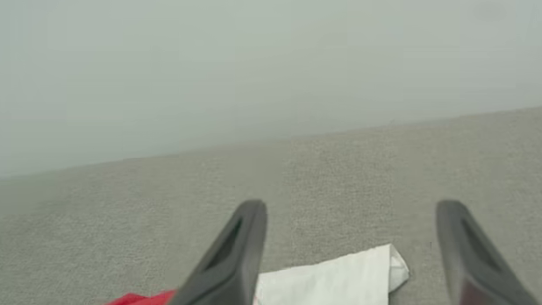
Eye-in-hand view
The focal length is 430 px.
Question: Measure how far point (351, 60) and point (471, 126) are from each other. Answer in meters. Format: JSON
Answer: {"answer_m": 0.238}

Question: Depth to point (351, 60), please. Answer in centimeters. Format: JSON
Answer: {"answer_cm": 61.8}

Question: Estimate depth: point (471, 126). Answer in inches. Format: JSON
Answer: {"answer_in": 16.8}

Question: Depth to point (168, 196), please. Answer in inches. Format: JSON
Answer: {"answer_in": 17.6}

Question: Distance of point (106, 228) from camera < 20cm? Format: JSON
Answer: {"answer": false}

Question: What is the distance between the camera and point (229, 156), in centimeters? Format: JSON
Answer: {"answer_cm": 49.6}

